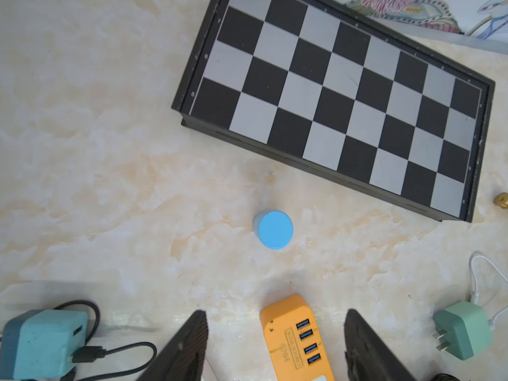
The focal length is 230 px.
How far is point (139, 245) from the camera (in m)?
0.217
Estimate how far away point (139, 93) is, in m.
0.228
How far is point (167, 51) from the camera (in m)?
0.236
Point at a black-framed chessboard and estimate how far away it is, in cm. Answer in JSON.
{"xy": [305, 83], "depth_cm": 21.9}
